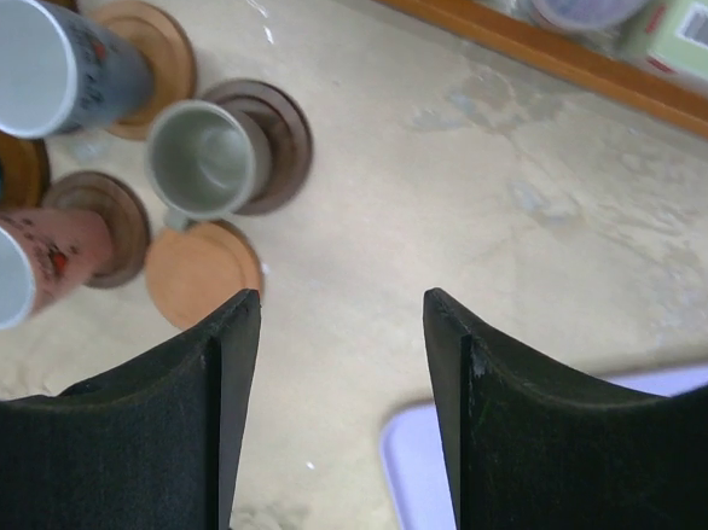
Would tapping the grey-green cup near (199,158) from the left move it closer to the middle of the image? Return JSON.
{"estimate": "yes"}
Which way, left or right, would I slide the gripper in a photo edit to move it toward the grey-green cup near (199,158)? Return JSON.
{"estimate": "left"}
